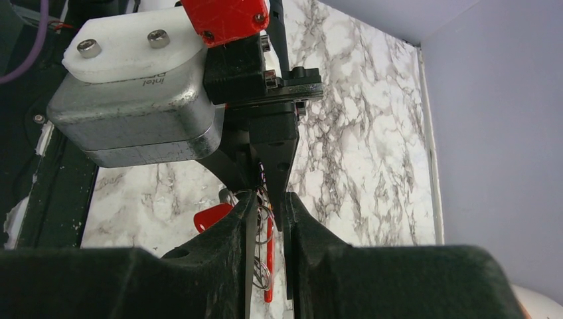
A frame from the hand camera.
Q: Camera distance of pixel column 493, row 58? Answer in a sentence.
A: The depth of pixel column 493, row 58 is 663 millimetres.
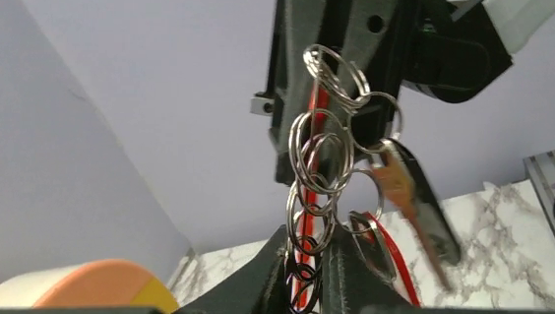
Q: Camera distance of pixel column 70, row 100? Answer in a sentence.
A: The depth of pixel column 70, row 100 is 846 millimetres.
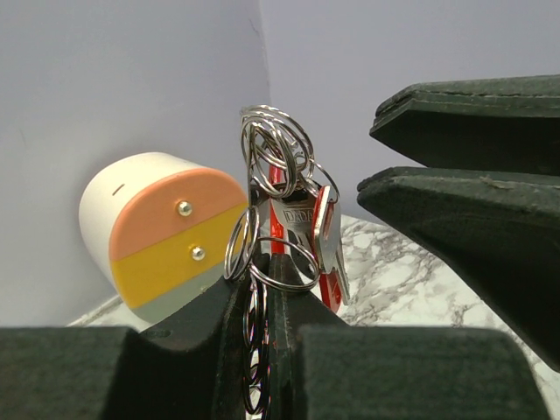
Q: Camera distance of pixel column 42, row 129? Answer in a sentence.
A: The depth of pixel column 42, row 129 is 551 millimetres.
